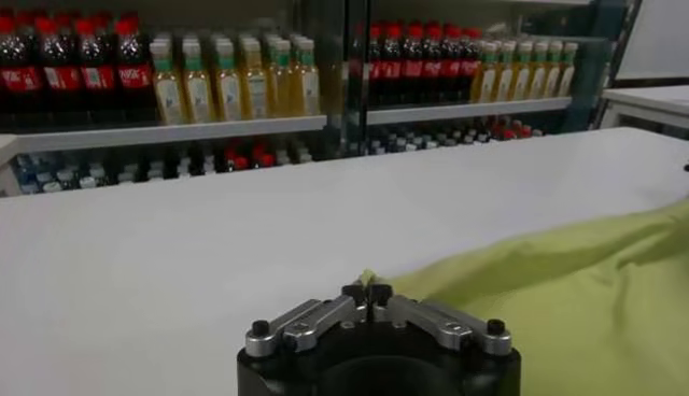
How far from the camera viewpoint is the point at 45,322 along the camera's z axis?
9.83 inches

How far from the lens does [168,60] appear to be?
85.1 cm

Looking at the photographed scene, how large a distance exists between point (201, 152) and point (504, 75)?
3.420 ft

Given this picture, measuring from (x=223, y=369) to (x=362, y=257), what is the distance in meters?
0.15

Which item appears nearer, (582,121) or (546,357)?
(546,357)

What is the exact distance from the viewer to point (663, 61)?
2378mm

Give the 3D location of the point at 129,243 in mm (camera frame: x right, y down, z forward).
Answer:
(-204, 38, 334)

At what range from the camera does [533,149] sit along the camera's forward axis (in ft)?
2.02

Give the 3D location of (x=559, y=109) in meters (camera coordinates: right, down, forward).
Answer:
(0.853, -0.374, 1.400)

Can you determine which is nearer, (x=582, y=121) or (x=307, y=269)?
(x=307, y=269)

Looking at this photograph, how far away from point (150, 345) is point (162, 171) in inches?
35.16

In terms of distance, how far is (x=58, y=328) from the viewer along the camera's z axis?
24.5 cm

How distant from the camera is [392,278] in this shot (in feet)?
0.99

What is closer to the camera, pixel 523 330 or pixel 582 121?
pixel 523 330

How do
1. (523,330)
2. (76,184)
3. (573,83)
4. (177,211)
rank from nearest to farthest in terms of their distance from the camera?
1. (523,330)
2. (177,211)
3. (76,184)
4. (573,83)

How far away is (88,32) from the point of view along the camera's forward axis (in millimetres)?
781

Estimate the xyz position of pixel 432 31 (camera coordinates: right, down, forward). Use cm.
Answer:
(26.7, -52.4, 107.9)

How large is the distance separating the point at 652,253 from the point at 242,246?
1.263 feet

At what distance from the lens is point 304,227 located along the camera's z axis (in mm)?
370

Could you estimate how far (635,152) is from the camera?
62.8 cm

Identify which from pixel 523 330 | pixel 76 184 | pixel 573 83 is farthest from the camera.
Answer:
pixel 573 83

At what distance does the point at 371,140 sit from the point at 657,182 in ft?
2.91

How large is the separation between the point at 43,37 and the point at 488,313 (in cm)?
99.9
